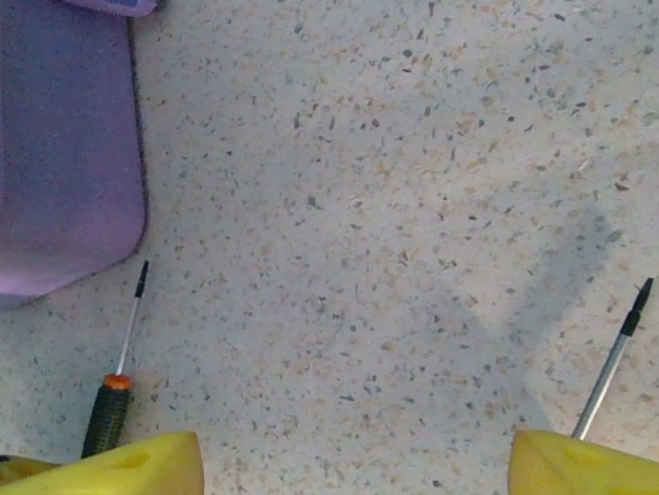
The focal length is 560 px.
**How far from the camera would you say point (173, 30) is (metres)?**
0.254m

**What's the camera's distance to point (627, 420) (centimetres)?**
13.2cm

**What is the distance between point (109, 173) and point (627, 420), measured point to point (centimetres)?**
20.6cm

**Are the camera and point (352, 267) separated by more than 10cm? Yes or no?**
Yes

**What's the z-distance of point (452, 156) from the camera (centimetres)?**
16.8cm

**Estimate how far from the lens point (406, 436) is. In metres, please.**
0.166m

